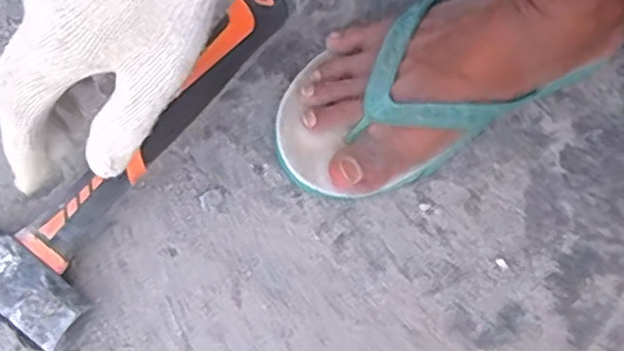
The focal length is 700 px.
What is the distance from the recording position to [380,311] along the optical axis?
445mm

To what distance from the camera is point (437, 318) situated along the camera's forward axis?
0.444m

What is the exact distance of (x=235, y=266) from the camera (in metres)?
0.454

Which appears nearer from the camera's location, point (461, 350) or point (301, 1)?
point (461, 350)

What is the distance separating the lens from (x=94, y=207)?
431 millimetres

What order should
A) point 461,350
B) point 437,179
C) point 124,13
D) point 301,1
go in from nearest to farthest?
1. point 124,13
2. point 461,350
3. point 437,179
4. point 301,1

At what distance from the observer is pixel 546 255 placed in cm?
46.4

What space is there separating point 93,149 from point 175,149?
0.405 feet

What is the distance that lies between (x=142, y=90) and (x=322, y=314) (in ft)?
0.603

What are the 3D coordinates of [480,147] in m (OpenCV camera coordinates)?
(0.117, -0.019, 0.492)

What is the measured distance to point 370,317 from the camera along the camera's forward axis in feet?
1.455

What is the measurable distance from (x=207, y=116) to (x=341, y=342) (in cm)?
18.2

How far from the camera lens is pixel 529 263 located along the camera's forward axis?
0.461m

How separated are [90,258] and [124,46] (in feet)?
0.542

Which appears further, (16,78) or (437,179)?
(437,179)

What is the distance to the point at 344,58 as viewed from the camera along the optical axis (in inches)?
18.97

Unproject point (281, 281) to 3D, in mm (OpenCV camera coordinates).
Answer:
(-20, 69, 450)

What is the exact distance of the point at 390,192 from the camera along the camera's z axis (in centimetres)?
47.6

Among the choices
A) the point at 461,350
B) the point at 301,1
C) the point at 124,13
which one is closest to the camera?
the point at 124,13

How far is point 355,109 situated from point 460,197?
0.305ft

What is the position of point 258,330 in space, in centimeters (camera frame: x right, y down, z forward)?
(-3.4, 9.8, 43.7)

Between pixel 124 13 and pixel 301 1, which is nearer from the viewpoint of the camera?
pixel 124 13

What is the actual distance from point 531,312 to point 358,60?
0.200 meters
